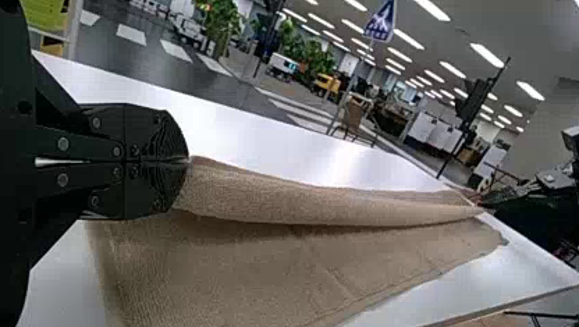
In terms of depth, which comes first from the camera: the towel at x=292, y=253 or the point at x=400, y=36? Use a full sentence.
Between the towel at x=292, y=253 and the point at x=400, y=36, the one that comes first in depth is the towel at x=292, y=253.

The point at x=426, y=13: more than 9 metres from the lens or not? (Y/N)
N

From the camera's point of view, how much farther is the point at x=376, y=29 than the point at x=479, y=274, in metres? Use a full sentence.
The front-to-back separation from the point at x=479, y=274 back to the point at x=376, y=29 is 2.99 metres.

